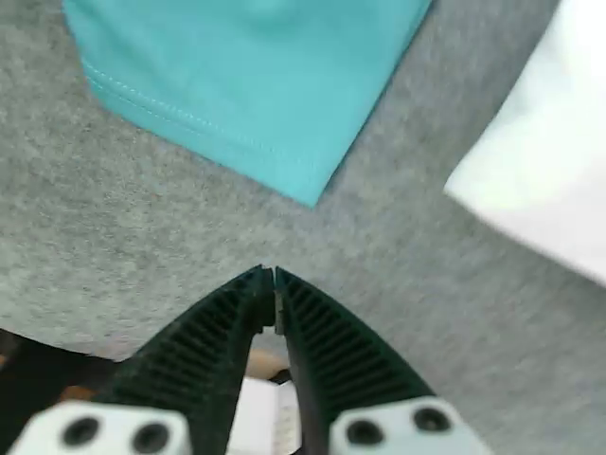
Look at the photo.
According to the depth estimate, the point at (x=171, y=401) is 82 mm from the camera.
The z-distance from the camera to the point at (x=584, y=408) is 271 mm.
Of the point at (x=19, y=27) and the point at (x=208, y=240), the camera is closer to the point at (x=19, y=27).
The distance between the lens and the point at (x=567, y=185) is 133 mm.
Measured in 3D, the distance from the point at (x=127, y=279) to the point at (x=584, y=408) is 291 mm.
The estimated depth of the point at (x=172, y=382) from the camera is 87 mm.
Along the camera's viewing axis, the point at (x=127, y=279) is 238 mm out.
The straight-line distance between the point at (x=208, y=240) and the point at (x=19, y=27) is 123 mm.
